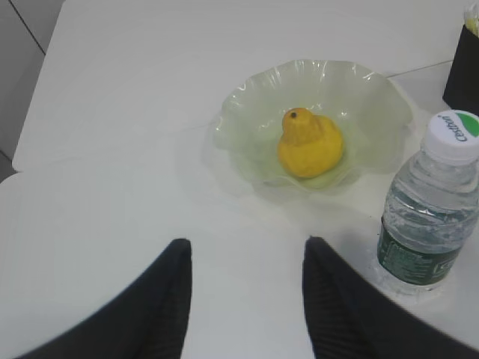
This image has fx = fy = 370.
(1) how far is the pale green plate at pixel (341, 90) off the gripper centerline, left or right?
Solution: Around 0.128 m right.
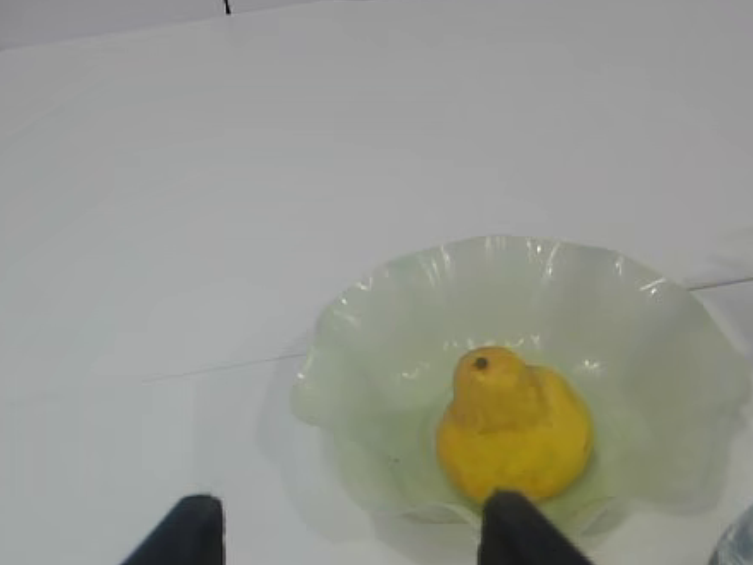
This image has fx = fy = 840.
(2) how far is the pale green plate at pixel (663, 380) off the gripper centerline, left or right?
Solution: Around 0.168 m right.
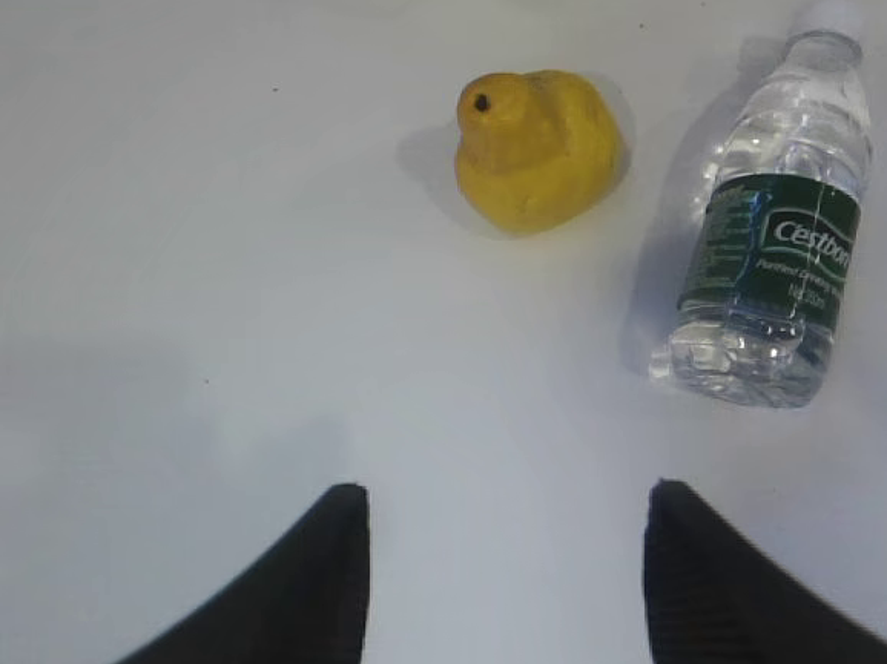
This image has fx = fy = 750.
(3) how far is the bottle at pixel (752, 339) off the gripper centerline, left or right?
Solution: Around 0.096 m right.
